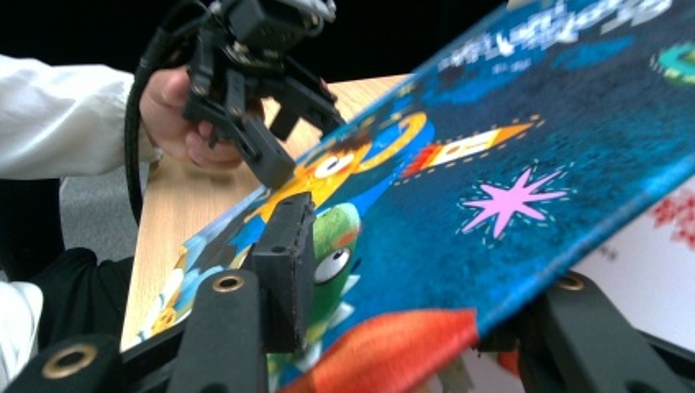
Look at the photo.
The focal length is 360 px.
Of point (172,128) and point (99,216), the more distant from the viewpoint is point (99,216).
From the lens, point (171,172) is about 345 mm away.
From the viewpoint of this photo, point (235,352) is 51 mm away.
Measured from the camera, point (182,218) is 289 mm away.
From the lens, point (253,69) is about 241 mm away.
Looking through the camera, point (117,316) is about 286 mm away.
